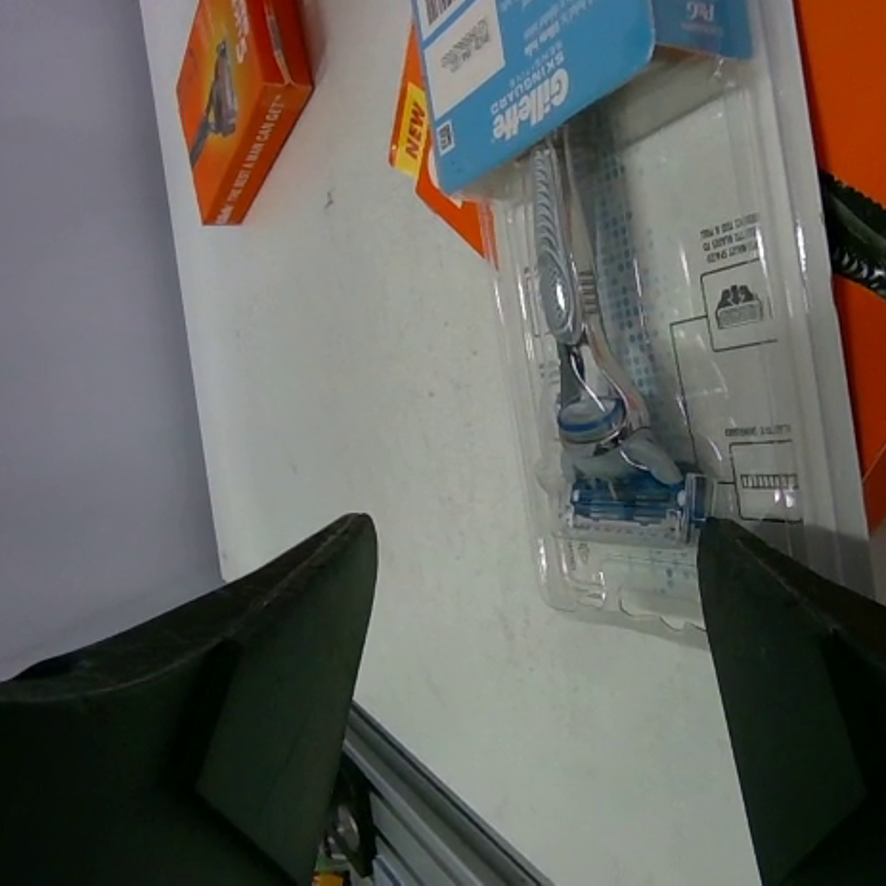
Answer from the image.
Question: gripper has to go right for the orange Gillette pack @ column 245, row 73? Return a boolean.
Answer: false

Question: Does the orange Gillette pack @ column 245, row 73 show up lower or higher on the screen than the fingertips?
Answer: higher

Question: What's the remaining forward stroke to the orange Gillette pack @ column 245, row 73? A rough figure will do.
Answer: 30 cm

